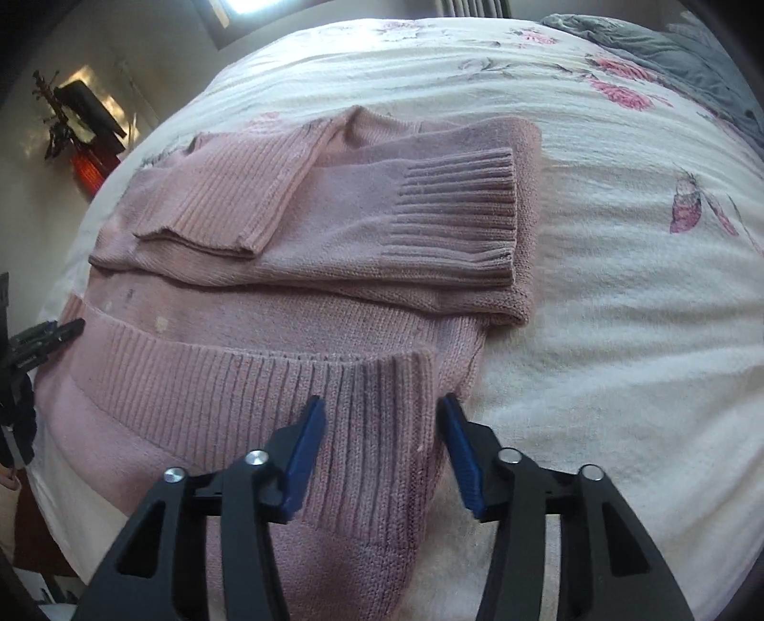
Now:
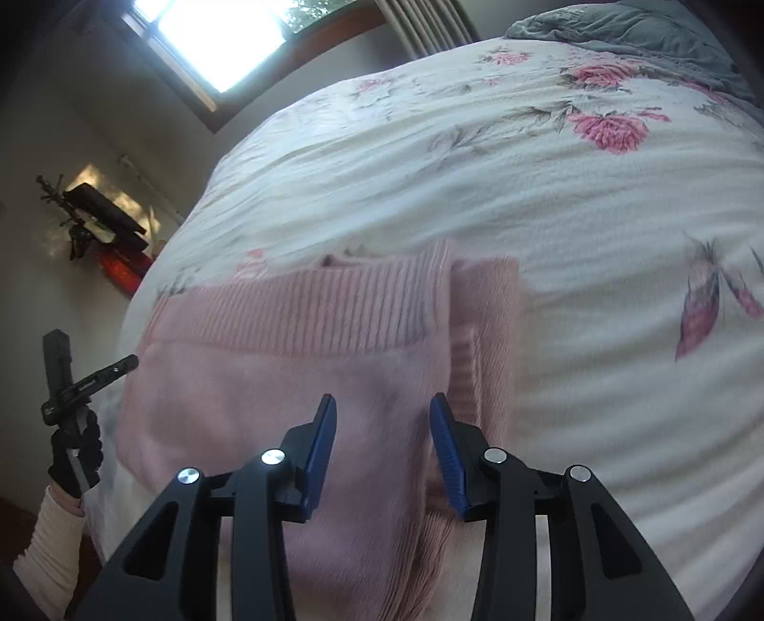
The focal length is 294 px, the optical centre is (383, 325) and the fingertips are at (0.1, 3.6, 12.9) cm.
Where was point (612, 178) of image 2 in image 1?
[618, 117]
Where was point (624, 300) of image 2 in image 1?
[626, 182]
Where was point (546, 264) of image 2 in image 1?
[561, 146]
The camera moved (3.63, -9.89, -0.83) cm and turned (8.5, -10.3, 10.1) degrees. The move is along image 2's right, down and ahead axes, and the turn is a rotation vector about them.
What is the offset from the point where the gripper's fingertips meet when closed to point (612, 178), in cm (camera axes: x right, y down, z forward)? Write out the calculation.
In image 1: (618, 117)
Lens distortion: too large to triangulate
Depth by eye ≈ 15.1 cm
Right of the camera ≈ 17.6 cm
Down from the camera ≈ -11.2 cm
From the fingertips = (right, down, depth) - fingertips = (17.6, -11.2, 15.1) - (0.1, 3.6, 12.9) = (17.5, -14.8, 2.2) cm
If I closed now, would that point be between the fingertips? no
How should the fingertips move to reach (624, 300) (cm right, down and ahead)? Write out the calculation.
In image 1: (626, 182)
Lens distortion: too large to triangulate
Depth by eye ≈ 12.6 cm
Right of the camera ≈ 13.9 cm
Down from the camera ≈ -1.4 cm
From the fingertips = (right, down, depth) - fingertips = (13.9, -1.4, 12.6) - (0.1, 3.6, 12.9) = (13.8, -5.0, -0.3) cm
If I closed now, would that point be between the fingertips? no
